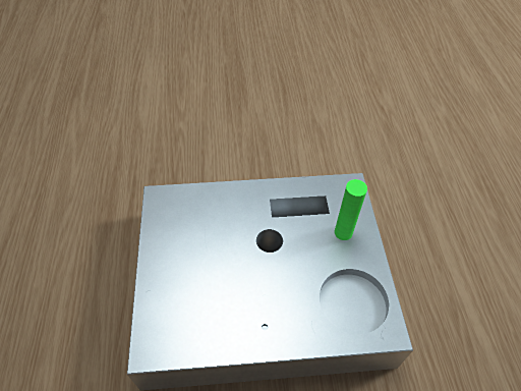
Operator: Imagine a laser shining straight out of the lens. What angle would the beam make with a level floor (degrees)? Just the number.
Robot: 53
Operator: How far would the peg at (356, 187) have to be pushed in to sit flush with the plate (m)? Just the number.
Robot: 0.05
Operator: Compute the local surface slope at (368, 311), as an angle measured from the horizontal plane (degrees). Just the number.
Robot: 0
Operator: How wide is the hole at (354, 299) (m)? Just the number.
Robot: 0.04
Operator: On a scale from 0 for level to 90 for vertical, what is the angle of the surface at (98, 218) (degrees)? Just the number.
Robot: 0
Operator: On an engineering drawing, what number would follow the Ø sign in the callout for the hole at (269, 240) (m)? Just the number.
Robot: 0.02
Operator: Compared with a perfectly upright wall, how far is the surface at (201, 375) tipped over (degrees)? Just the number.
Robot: 0
